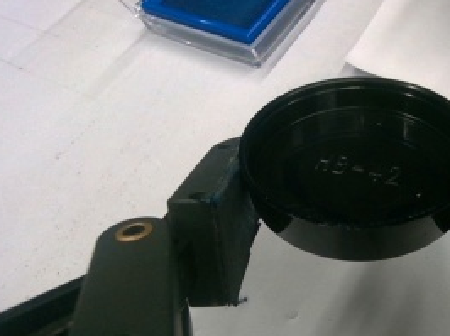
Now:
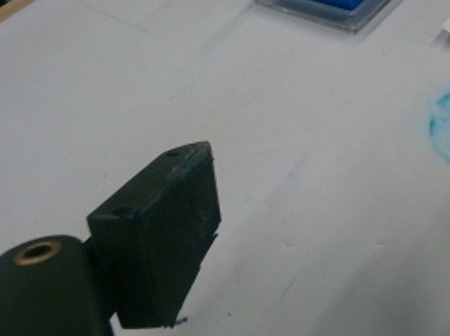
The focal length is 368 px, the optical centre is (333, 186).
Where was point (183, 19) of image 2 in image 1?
[68, 53]
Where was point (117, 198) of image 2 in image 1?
on the gripper
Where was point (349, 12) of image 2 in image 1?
[248, 46]
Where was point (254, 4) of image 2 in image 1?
[147, 32]
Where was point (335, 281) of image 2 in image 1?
out of view
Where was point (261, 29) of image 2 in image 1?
[157, 64]
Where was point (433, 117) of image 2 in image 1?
hidden
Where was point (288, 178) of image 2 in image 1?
hidden
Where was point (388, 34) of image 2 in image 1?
[293, 66]
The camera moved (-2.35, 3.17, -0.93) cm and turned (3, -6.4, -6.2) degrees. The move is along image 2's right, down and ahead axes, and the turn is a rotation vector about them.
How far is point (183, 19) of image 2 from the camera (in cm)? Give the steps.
In image 1: (68, 53)
Lens distortion: small
Corrected for the turn = (68, 53) rotated by (-3, 6.4, 6.2) degrees = (143, 59)
Shift in x = 143 - 183 = -40 px
Pixels from centre = 143 - 333 = -190 px
Depth = (focal length × move right - pixels from centre × move ahead) / shift = (368 × (-2.35) - (-190) × (-0.93)) / (-40) = (-864.8 - 176.7) / (-40) = -1041.5 / (-40) = 26.0 cm
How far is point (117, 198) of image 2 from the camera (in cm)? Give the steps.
In image 1: it moves with the camera, so can't triangulate
Depth by eye ≈ 7.2 cm
